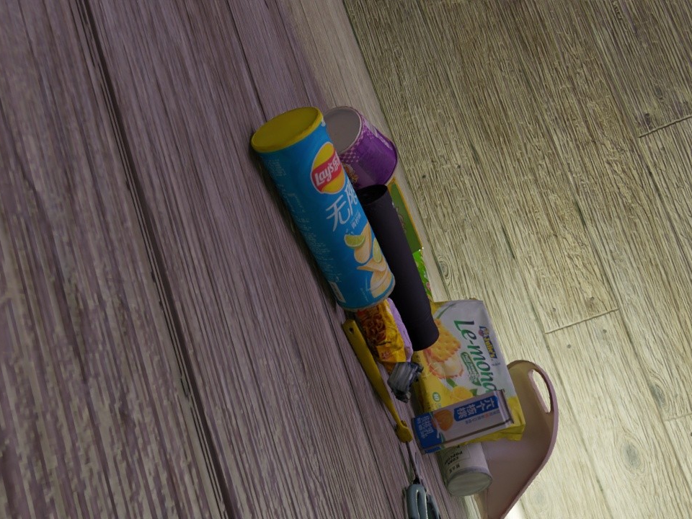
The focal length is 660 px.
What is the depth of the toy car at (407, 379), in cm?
78.0
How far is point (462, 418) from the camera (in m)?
0.892
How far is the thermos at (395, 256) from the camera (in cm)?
93.7
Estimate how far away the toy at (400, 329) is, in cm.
88.6
